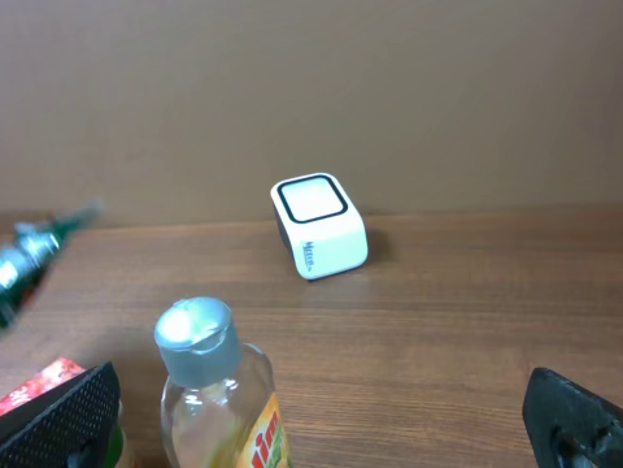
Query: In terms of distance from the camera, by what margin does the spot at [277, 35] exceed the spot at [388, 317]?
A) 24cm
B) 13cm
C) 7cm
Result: B) 13cm
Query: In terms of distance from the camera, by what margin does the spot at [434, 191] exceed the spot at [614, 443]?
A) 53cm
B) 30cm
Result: A) 53cm
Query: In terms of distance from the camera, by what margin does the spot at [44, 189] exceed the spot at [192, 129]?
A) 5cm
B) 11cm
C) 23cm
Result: B) 11cm
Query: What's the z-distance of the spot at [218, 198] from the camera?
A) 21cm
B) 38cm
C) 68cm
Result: C) 68cm
